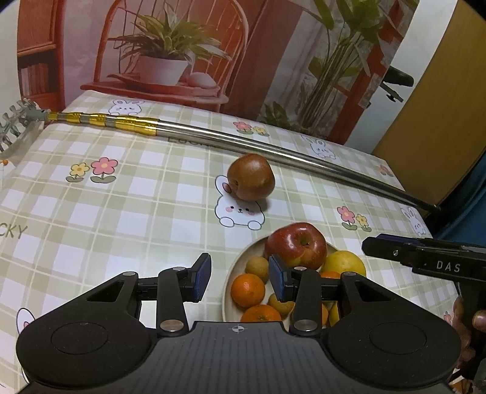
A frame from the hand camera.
Input: For a 3.3 in opening, is the orange at <247, 288> narrow enough? Yes or no?
Output: yes
Input: To grasp the small brown fruit at <250, 174>, what opening width is needed? (Unit: inches) Just the number.
Output: 2.4
Input: How far is it from the cream plate at <231, 312> over to the orange at <247, 288>? (Unit: inches) Just the number.
Output: 1.2
Input: Which is at a greater distance from the camera, the small brown fruit at <250, 174> or the cream plate?
Output: small brown fruit
